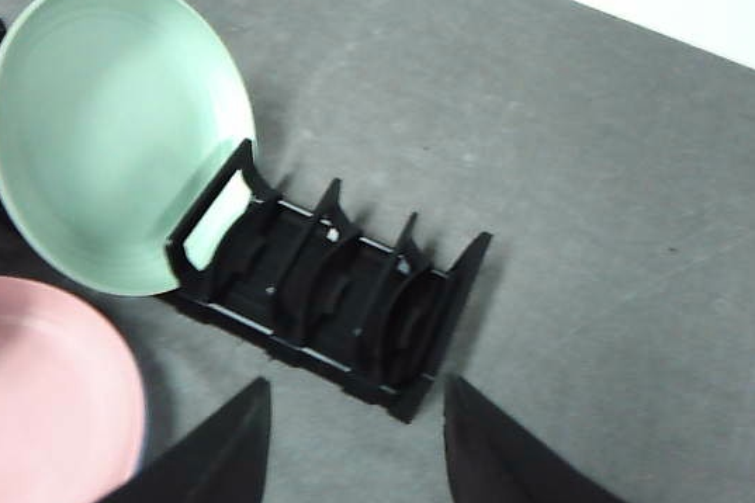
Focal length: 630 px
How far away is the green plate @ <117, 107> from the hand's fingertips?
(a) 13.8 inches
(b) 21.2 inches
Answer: a
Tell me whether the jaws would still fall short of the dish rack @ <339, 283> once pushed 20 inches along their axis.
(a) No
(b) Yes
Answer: a
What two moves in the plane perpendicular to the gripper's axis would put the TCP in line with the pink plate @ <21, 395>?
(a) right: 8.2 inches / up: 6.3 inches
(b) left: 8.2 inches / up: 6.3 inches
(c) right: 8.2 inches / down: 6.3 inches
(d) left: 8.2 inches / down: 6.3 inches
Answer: d
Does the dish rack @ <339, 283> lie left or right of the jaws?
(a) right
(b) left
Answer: b
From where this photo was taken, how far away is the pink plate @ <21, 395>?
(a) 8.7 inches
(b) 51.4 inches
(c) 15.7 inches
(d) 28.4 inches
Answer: c
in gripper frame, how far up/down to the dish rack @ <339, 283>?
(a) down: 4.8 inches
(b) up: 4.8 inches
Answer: a
